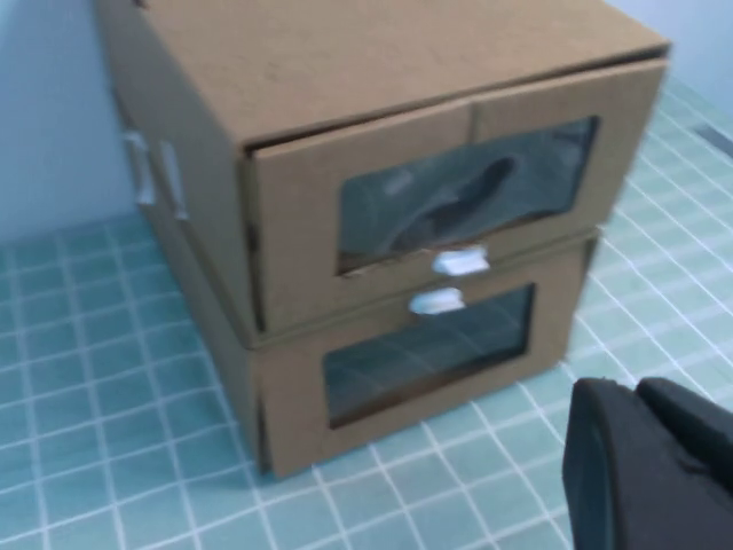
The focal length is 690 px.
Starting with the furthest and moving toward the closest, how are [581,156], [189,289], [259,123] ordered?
[189,289] → [581,156] → [259,123]

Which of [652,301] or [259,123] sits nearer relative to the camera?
[259,123]

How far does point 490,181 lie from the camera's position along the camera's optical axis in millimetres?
427

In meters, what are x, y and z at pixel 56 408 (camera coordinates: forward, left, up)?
(0.550, 0.238, -0.098)

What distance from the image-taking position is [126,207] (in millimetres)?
722

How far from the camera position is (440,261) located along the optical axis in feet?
1.46

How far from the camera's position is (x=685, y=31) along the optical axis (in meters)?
0.92

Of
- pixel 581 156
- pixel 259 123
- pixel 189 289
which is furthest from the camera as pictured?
pixel 189 289

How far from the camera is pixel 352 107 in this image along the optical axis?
353mm

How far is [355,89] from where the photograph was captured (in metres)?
0.36

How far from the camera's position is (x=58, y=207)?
2.259 ft

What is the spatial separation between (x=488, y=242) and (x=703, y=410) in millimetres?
363

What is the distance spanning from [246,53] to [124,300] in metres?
0.32

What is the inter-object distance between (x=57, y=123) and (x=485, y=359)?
0.43 meters

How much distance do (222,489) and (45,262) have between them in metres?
0.31

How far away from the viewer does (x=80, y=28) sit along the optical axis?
0.59 metres

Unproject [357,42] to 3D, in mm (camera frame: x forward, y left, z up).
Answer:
(405, 1, 140)

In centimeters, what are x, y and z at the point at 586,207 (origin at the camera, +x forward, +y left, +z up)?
(48.5, -15.8, 5.3)

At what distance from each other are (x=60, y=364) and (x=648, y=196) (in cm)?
64.1

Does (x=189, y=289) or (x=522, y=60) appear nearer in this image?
(x=522, y=60)

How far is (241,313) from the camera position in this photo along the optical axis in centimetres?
42.8

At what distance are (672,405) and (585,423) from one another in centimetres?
1.3

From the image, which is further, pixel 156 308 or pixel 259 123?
pixel 156 308
